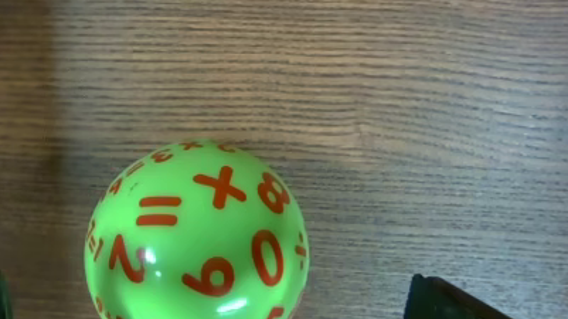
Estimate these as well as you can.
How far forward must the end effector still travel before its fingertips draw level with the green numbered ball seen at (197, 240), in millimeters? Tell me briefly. About 12 mm.
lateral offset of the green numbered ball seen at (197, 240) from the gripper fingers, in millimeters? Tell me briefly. Just about 5 mm left.
